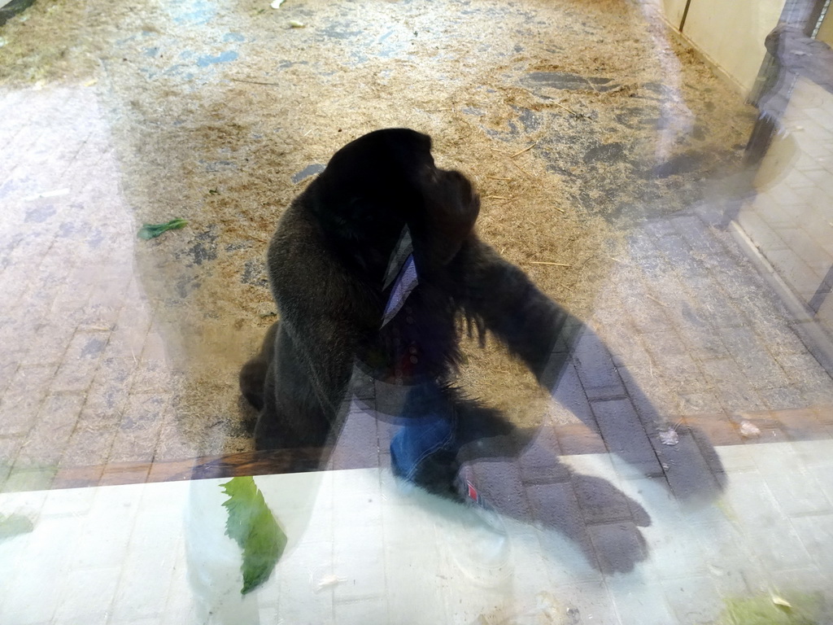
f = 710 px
The depth of the green leaf at pixel (252, 531) is 53.9 centimeters.
Width-wise, the green leaf at pixel (252, 531) comes in at 4.0 centimeters.
